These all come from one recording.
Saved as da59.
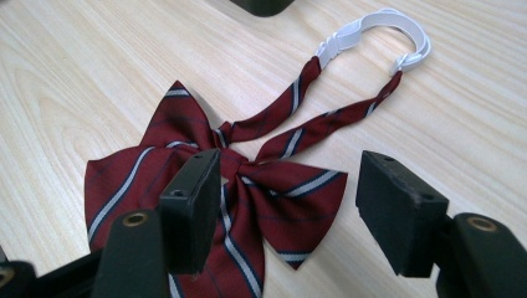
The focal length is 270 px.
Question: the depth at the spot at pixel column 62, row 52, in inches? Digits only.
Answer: 8.7

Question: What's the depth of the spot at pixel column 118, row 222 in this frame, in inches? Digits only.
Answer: 2.5

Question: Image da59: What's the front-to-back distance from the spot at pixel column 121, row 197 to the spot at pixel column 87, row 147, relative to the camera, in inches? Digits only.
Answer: 1.0

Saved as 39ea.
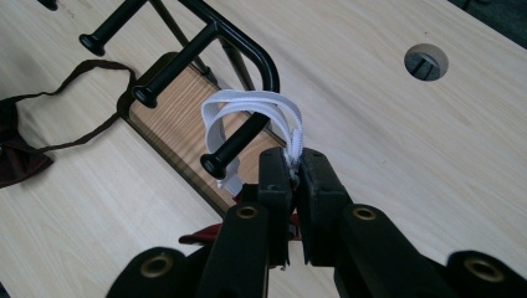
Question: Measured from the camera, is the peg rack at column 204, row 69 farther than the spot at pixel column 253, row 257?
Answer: yes

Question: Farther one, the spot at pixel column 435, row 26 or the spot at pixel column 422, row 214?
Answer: spot at pixel column 435, row 26

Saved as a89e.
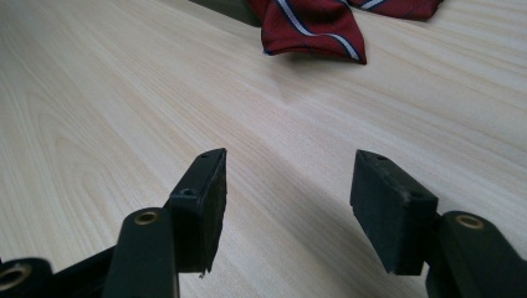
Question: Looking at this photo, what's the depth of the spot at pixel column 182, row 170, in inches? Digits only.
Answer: 6.4

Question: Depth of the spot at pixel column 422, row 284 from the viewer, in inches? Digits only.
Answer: 4.2

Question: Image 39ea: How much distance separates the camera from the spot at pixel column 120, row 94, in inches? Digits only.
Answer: 13.4

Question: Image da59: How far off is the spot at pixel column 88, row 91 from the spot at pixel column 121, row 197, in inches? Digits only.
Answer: 3.8

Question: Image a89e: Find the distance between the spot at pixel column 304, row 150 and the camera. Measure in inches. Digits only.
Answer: 5.8

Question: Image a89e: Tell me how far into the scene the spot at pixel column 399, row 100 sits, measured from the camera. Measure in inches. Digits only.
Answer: 5.7

